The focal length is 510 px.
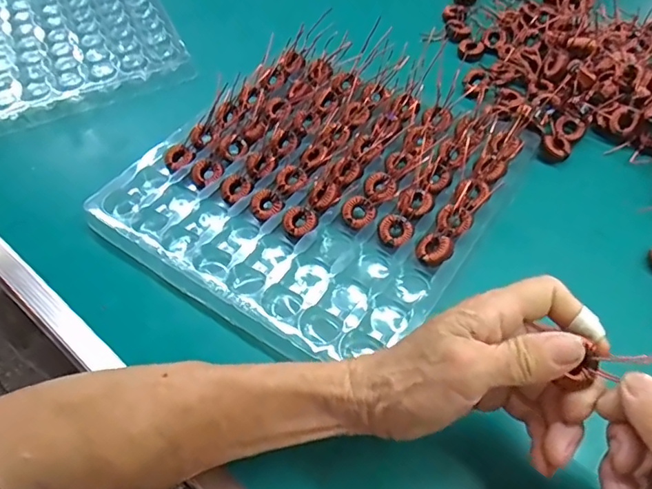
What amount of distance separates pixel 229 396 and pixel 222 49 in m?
0.431

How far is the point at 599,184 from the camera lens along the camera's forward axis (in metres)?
0.438

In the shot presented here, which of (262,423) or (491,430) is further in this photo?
(491,430)

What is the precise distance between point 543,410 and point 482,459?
6.4cm

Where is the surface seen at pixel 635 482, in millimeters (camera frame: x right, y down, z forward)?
(143, 110, 235)

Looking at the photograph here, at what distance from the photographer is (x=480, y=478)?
12.09 inches

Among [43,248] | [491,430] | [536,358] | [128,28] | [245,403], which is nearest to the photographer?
[536,358]

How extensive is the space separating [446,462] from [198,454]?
0.148 metres

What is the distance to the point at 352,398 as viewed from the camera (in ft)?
0.870

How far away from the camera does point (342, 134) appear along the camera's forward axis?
463 millimetres

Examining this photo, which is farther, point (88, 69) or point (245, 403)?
point (88, 69)

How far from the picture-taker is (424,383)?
246 mm

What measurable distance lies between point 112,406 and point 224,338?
110 mm

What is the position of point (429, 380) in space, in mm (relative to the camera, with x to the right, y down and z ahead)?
(50, 66, 244)

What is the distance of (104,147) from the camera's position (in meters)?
0.489

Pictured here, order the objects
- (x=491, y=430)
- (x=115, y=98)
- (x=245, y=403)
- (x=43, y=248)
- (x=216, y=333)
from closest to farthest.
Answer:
(x=245, y=403)
(x=491, y=430)
(x=216, y=333)
(x=43, y=248)
(x=115, y=98)

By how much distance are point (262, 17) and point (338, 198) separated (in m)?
0.343

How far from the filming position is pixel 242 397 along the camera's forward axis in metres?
0.274

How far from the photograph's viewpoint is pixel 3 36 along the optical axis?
0.608 m

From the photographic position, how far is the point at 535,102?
49.2 centimetres

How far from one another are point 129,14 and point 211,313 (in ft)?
1.459

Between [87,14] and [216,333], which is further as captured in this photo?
[87,14]

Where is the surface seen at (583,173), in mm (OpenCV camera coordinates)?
(228, -63, 448)
